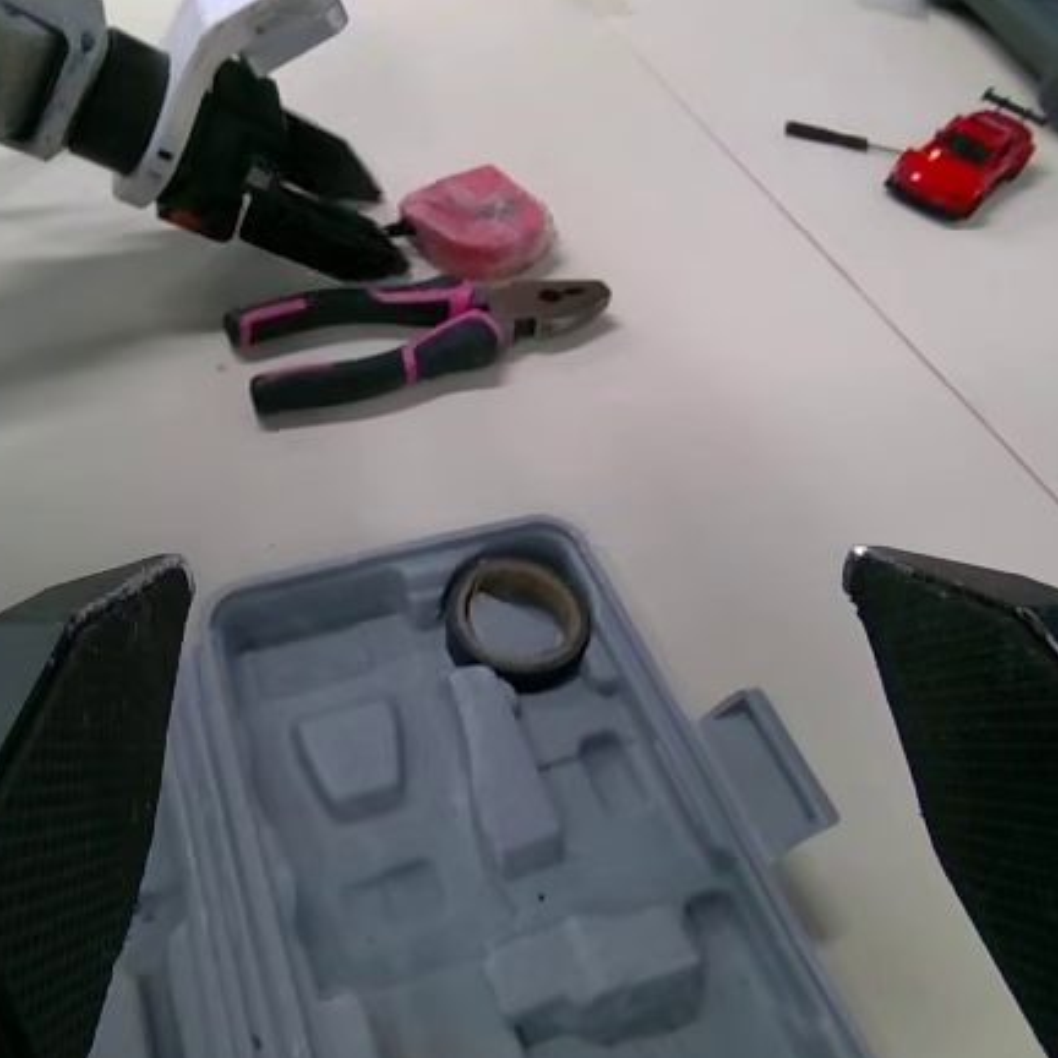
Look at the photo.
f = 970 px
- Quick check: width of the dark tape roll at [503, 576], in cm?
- 4.4 centimeters
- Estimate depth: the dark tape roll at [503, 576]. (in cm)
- 30.1 centimeters
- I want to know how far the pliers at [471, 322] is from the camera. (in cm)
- 37.4 centimeters
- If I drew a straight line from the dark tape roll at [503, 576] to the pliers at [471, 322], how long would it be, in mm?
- 119 millimeters
